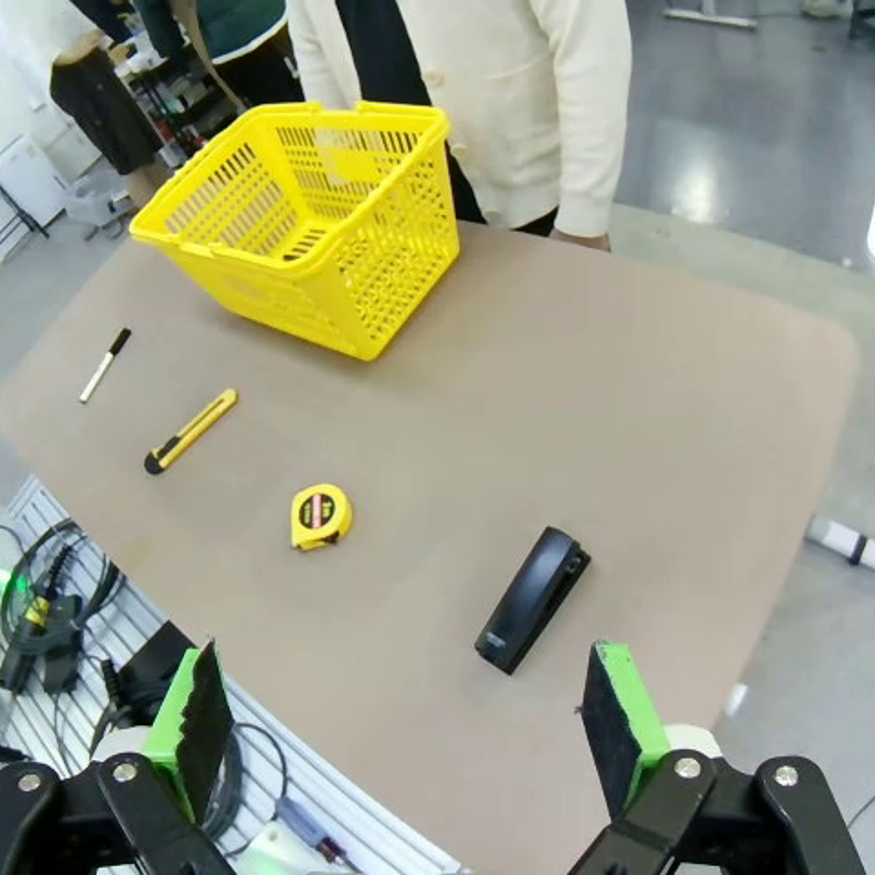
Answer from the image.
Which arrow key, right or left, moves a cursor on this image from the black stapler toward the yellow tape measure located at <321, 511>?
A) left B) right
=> A) left
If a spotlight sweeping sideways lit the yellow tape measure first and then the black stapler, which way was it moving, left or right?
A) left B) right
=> B) right
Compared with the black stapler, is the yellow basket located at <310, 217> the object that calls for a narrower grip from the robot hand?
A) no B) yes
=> A) no
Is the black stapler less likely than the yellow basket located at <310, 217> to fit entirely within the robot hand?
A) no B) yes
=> A) no
